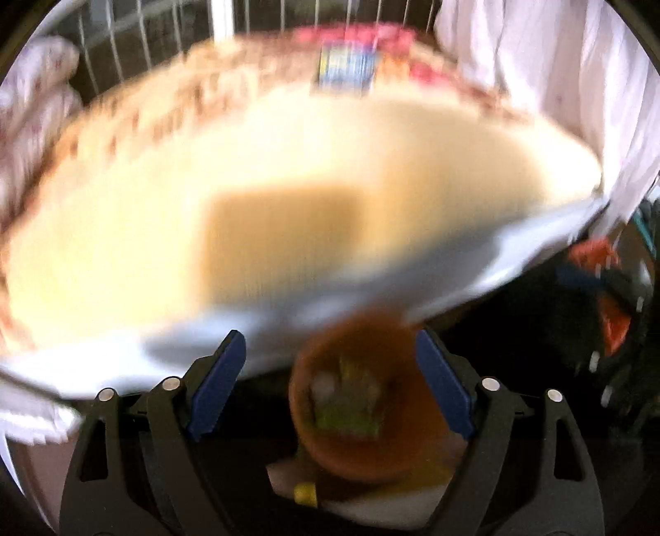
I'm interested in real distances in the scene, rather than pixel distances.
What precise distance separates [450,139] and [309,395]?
0.46 metres

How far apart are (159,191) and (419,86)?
40.1cm

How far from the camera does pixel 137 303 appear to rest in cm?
12.0

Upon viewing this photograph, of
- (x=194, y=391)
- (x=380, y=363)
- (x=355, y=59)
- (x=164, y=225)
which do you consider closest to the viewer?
(x=194, y=391)

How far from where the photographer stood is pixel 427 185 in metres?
0.15

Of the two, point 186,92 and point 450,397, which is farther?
point 186,92

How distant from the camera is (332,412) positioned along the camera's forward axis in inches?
17.14

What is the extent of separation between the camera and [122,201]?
12.5 cm

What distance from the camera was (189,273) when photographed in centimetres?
12.7

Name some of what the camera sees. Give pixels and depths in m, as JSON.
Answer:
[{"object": "orange bin", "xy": [406, 447], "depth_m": 0.327}, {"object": "green wrapper", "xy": [346, 418], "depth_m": 0.432}, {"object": "blue packet", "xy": [346, 69], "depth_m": 0.258}]

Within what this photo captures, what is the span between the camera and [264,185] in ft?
0.44

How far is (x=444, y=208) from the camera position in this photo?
0.16 meters

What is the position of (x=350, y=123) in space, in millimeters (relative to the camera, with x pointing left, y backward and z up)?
(-15, -175, 113)

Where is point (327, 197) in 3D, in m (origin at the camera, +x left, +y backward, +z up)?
(0.002, -0.139, 0.040)

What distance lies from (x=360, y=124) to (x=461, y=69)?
54.4 centimetres

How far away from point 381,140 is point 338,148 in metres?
0.04

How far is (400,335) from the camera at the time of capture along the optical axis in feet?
1.23

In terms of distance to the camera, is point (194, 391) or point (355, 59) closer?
point (194, 391)
